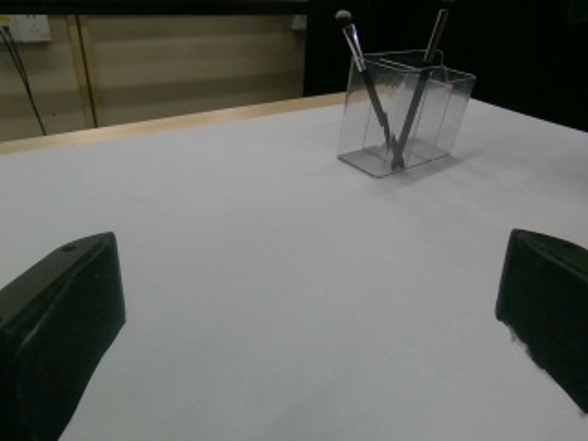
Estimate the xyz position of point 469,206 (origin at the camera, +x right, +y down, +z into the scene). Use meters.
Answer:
(0.151, -0.012, 0.354)

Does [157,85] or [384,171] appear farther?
[157,85]

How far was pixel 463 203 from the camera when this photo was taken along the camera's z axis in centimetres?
36.0

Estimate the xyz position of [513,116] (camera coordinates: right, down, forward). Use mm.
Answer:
(320, -152, 600)

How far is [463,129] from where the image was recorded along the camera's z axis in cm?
52.8

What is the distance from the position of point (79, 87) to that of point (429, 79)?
129.3 centimetres

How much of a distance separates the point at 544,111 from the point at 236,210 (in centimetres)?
93.3

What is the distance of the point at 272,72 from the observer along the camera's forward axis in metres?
1.73

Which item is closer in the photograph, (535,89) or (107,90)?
(535,89)

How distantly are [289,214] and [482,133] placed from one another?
339mm

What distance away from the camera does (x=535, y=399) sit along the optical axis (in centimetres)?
19.6

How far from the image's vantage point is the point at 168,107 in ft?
4.97

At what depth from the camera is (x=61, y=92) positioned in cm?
126.0

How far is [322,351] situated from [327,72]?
4.463ft

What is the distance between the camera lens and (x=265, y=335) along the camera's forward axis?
21.0cm

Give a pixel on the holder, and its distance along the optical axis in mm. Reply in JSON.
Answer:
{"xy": [421, 114], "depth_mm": 376}

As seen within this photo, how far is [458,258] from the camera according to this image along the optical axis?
28.8cm

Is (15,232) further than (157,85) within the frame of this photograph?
No
